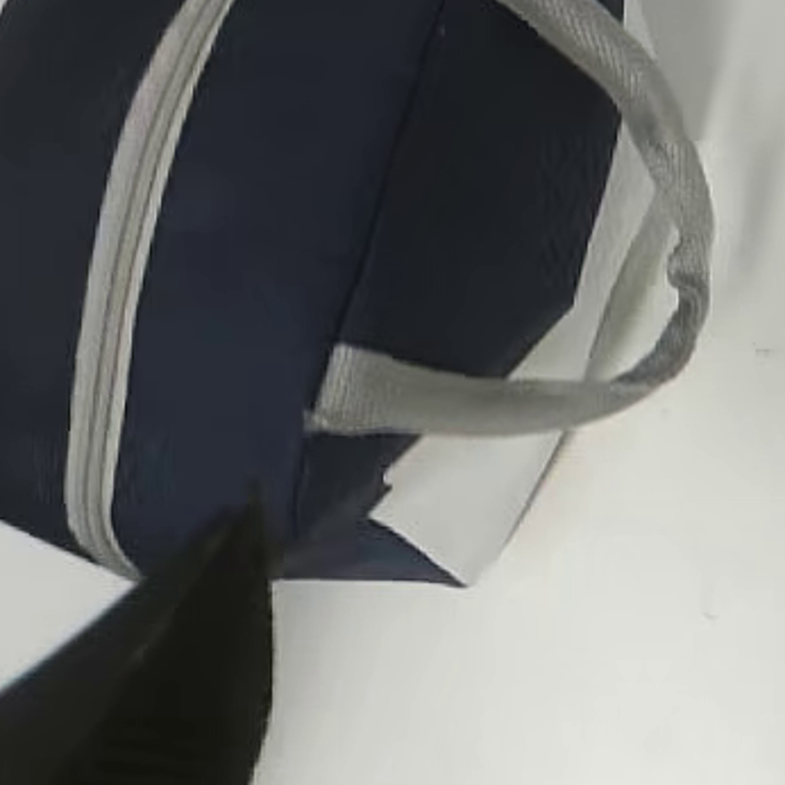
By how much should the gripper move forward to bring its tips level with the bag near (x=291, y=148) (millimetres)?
151
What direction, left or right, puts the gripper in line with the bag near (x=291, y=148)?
left
